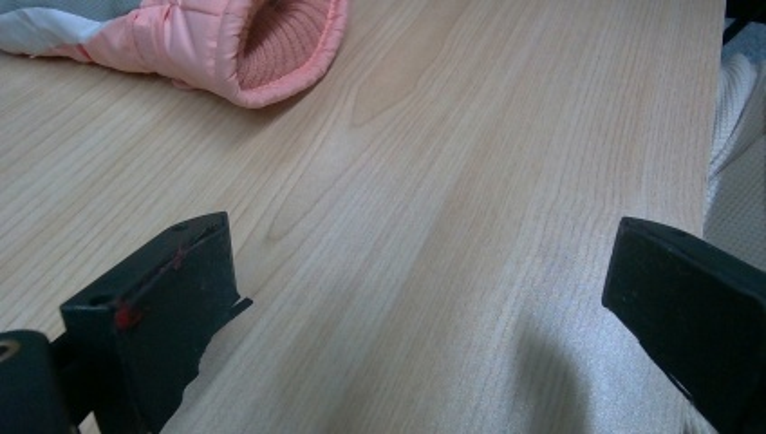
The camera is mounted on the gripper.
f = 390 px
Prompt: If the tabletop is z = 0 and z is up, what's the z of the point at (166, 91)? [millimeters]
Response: about 0mm

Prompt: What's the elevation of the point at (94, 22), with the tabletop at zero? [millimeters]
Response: about 25mm

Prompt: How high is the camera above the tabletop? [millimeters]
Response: about 114mm

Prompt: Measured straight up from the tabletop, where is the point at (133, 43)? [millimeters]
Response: about 24mm

